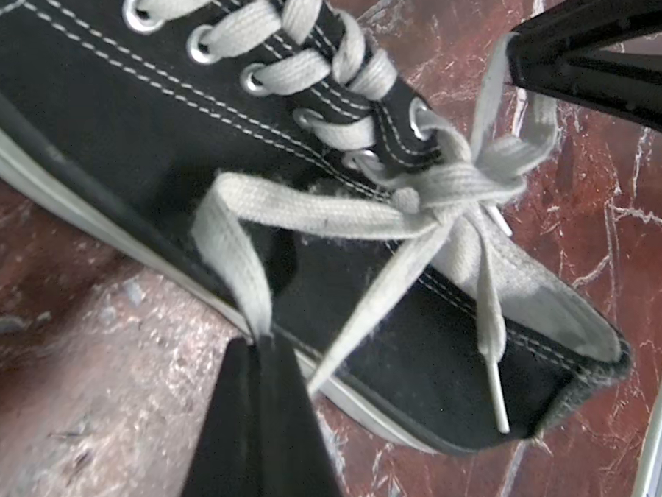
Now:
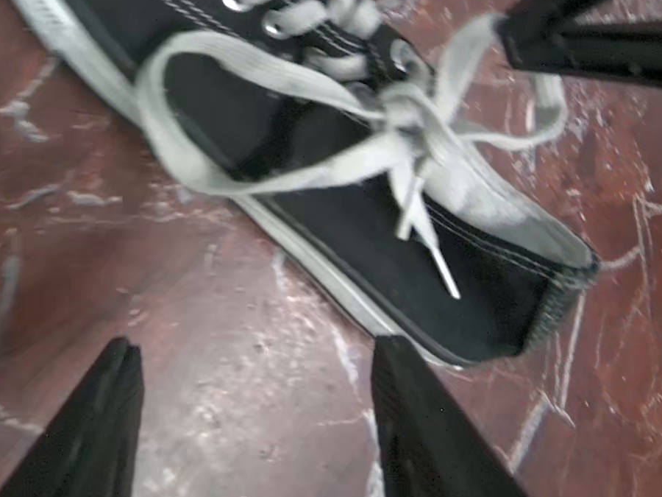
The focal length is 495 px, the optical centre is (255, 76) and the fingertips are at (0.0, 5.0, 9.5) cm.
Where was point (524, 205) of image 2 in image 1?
[537, 273]
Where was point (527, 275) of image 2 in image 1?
[548, 365]
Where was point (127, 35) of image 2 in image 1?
[47, 110]
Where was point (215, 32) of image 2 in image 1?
[179, 95]
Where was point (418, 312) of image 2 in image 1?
[425, 410]
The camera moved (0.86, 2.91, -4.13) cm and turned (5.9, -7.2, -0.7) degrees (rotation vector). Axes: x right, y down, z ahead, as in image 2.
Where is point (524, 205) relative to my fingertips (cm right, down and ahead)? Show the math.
In image 1: (537, 273)
Lens distortion: small
With the camera's turn undone = (537, 273) rotated by (-5.9, 7.2, 0.7) degrees = (641, 360)
Disparity in y = 360 - 205 = 155 px
Pixels from centre = 360 - 76 = 284 px
Depth = (focal length × move down - pixels from centre × move ahead) / disparity = (495 × 2.91 - 284 × (-4.13)) / 155 = (1440.45 - (-1172.92)) / 155 = 2613.37 / 155 = 16.9 cm
Right of the camera ≈ 9.3 cm
Down from the camera ≈ 4.1 cm
Offset = (right, down, depth) - fingertips = (9.3, 4.1, 16.9) - (0.0, 5.0, 9.5) = (9.3, -0.9, 7.4) cm
Between the fingers? no
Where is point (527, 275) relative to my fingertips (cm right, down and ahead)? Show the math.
In image 1: (548, 365)
Lens distortion: small
With the camera's turn undone = (548, 365) rotated by (-5.9, 7.2, 0.7) degrees = (662, 475)
Disparity in y = 475 - 275 = 200 px
Pixels from centre = 475 - 76 = 399 px
Depth = (focal length × move down - pixels from centre × move ahead) / disparity = (495 × 2.91 - 399 × (-4.13)) / 200 = (1440.45 - (-1647.87)) / 200 = 3088.32 / 200 = 15.4 cm
Right of the camera ≈ 8.5 cm
Down from the camera ≈ 5.8 cm
Offset = (right, down, depth) - fingertips = (8.5, 5.8, 15.4) - (0.0, 5.0, 9.5) = (8.5, 0.8, 5.9) cm
Between the fingers? no
